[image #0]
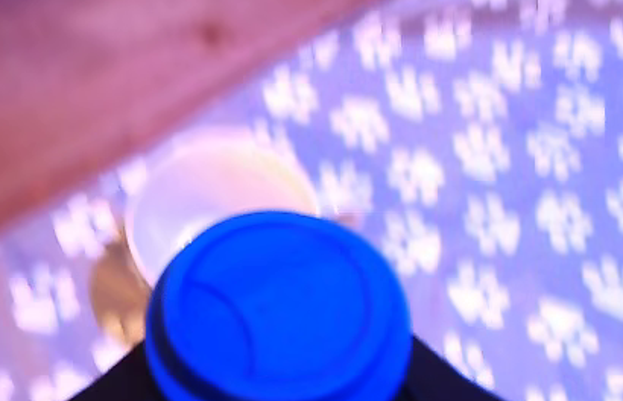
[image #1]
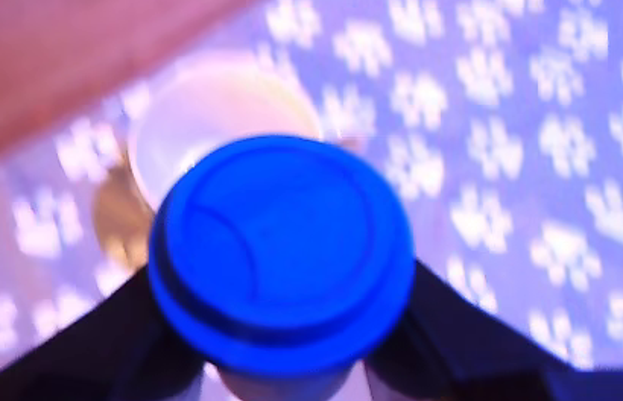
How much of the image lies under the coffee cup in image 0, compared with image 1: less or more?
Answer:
Less.
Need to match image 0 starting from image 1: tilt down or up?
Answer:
Up.
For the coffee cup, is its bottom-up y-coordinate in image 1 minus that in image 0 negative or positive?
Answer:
Positive.
